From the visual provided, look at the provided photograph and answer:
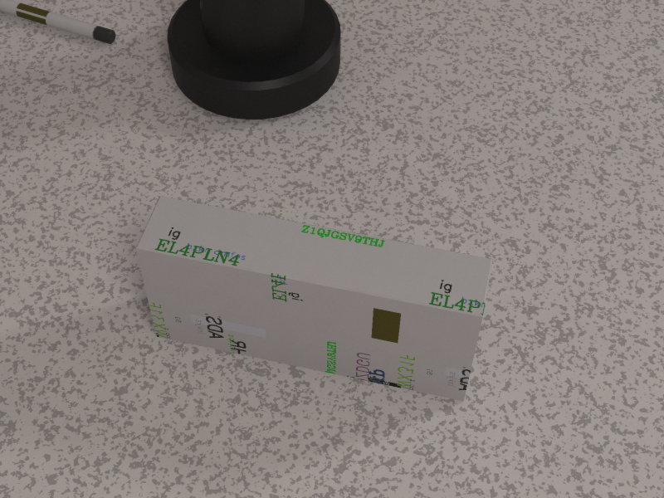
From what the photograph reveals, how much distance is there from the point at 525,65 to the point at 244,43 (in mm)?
211

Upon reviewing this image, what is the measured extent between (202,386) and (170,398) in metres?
0.02

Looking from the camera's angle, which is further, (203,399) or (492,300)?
(492,300)

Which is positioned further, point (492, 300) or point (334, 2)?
point (334, 2)

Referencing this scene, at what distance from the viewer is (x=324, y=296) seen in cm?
50.7

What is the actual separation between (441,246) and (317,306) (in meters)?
0.14

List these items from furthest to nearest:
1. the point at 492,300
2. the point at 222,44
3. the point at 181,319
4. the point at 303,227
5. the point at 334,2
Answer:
the point at 334,2 > the point at 222,44 > the point at 492,300 > the point at 181,319 > the point at 303,227

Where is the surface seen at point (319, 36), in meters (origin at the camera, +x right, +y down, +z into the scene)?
(-0.008, -0.149, 0.694)

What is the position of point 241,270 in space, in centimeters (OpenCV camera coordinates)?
(-4.6, 1.1, 50.6)

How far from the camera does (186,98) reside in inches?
27.73

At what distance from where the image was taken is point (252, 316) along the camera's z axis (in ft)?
1.76

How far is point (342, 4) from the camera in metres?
0.77

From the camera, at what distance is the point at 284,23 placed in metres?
0.66

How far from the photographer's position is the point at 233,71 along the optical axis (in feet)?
2.20

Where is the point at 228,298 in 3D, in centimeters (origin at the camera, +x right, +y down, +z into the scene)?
(-5.5, 2.6, 52.9)

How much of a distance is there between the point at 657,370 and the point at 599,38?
29.1cm

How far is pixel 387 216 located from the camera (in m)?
0.64

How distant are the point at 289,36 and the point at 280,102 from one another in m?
0.04

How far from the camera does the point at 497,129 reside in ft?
2.26

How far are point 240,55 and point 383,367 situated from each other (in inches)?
9.92

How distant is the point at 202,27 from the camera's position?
69.8 cm

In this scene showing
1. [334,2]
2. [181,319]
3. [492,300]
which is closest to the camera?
[181,319]

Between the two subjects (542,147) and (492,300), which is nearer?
(492,300)
